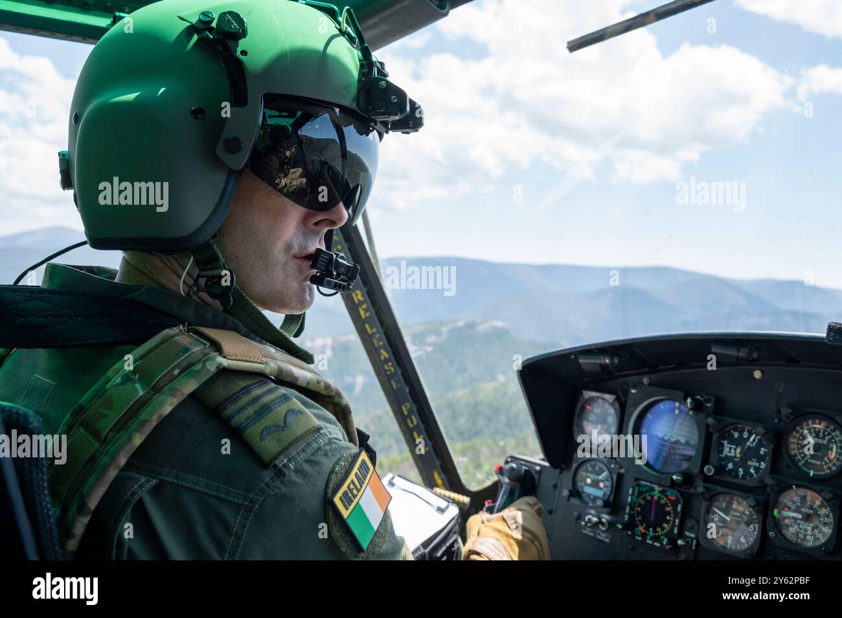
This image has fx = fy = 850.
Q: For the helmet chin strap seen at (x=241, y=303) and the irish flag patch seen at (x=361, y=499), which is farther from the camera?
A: helmet chin strap
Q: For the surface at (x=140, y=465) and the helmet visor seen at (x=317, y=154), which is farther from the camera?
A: helmet visor seen at (x=317, y=154)
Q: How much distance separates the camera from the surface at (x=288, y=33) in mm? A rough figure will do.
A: 838
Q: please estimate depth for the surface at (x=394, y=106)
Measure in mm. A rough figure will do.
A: 877
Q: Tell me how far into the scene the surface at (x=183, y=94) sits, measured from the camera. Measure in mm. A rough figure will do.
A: 799
